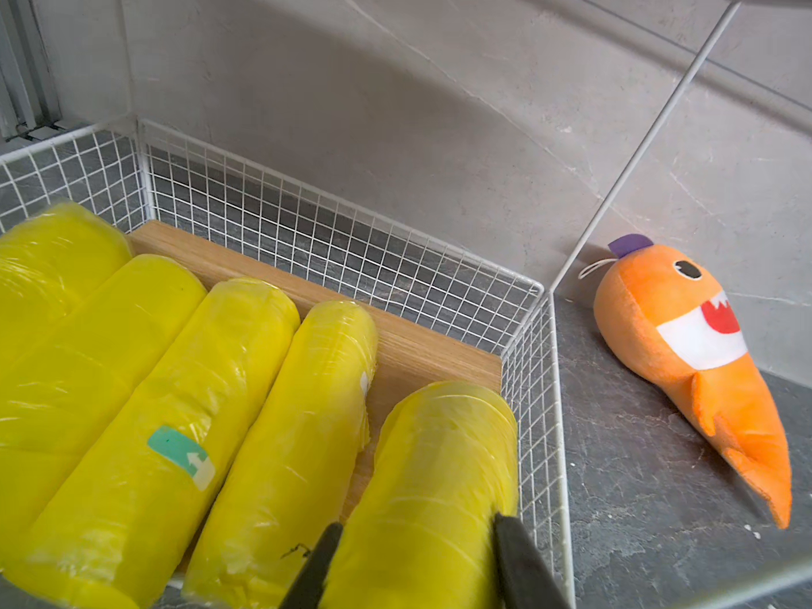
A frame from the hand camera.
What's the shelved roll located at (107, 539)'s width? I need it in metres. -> 0.047 m
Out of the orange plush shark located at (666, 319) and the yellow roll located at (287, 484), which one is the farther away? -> the orange plush shark
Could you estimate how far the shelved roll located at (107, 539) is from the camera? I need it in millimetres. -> 120 mm
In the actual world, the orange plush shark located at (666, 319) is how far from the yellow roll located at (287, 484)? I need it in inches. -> 12.3 in
